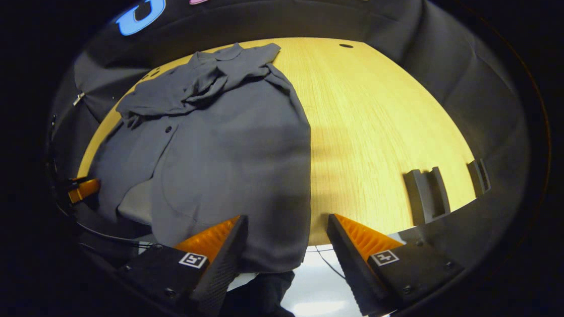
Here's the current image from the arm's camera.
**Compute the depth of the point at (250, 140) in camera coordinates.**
I'd estimate 18.7 centimetres.

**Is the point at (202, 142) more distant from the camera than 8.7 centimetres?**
Yes.

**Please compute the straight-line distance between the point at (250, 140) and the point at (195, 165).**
Roughly 7.4 centimetres in a straight line.

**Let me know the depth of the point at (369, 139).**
Approximately 18.2 centimetres.

